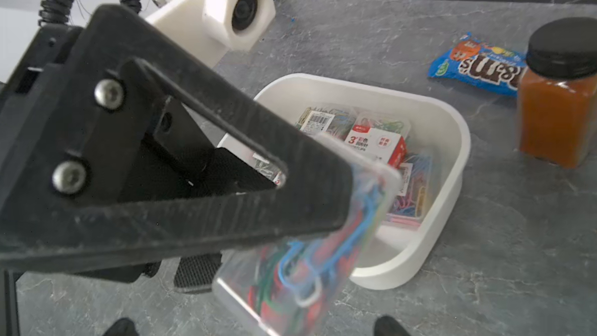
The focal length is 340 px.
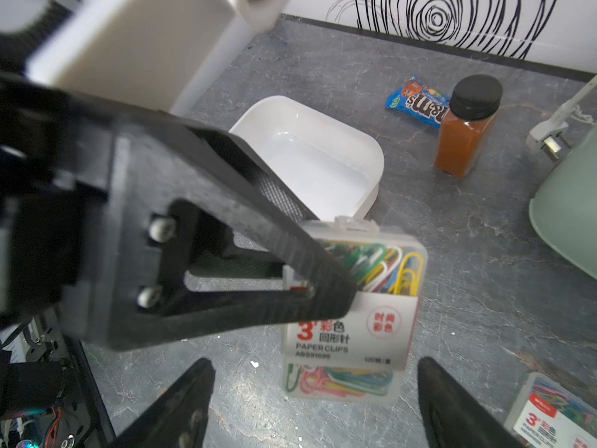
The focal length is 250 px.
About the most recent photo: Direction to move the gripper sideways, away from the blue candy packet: left.
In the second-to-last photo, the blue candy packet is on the right.
